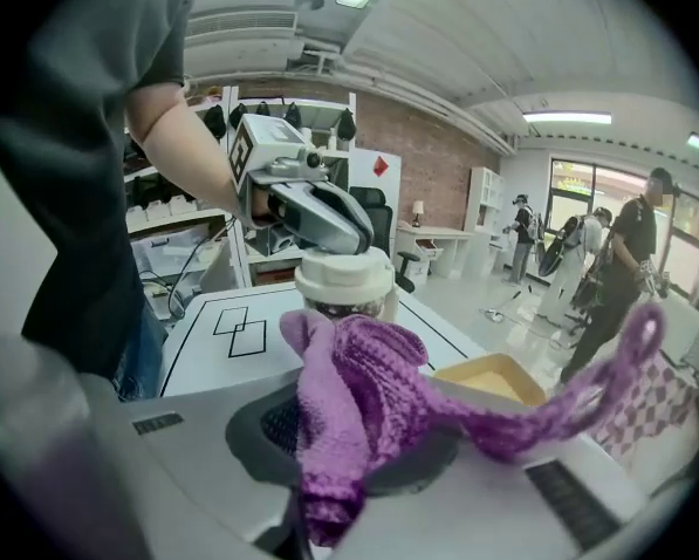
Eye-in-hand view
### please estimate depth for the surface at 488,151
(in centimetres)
276.5 cm, roughly.

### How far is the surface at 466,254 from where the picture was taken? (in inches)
106.6 in or so.

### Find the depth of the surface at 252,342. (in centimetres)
About 30.3 cm from the camera.

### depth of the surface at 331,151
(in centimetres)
Around 133.7 cm.

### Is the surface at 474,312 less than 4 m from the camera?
yes

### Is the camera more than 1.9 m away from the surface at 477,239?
yes

